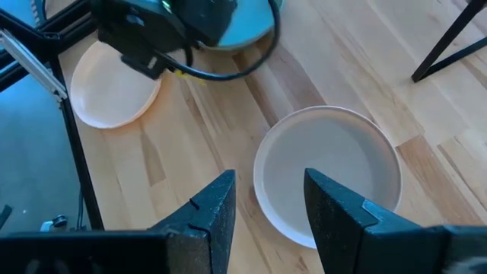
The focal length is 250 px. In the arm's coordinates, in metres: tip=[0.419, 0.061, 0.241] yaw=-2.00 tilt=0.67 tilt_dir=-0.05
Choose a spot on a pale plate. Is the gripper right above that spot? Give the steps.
Pale plate: at (325, 139)
Spot straight below the gripper: (305, 194)
Error right in the image: about 0.030 m
Error up in the image: about 0.075 m
Image right, in the arm's axes = (cos(yaw), sin(yaw)) = (cos(-2.00), sin(-2.00)) = (-0.416, -0.909)
Image up, in the arm's axes = (-sin(yaw), cos(yaw)) = (0.909, -0.416)
Move = error right * image right + error up * image up = 0.030 * (-0.416, -0.909) + 0.075 * (0.909, -0.416) = (0.056, -0.058) m
New position = tip + move = (0.419, 0.061) + (0.056, -0.058) = (0.475, 0.003) m
Distance to move = sqrt(0.056^2 + (-0.058)^2) = 0.081 m
Lined up (within 0.02 m)? 0.081 >= 0.02, so no
